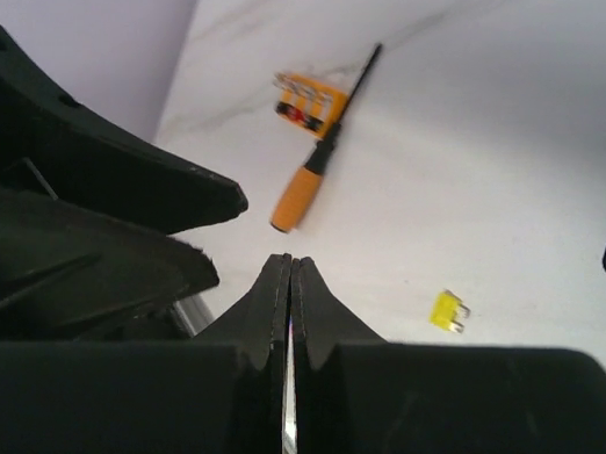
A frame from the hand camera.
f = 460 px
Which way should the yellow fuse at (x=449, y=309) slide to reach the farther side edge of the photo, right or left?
Left
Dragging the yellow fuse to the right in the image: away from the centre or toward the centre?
Away from the centre
